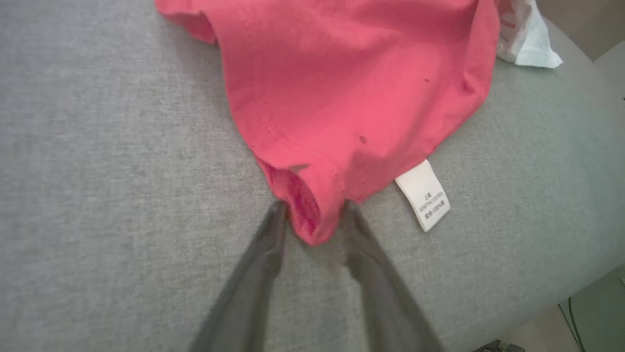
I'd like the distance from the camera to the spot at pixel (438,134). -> About 15.0 centimeters
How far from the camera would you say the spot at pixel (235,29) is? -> About 9.8 centimeters
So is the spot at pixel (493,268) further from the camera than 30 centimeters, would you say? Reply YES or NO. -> NO
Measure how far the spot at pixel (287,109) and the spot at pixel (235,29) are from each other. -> About 4.1 centimeters
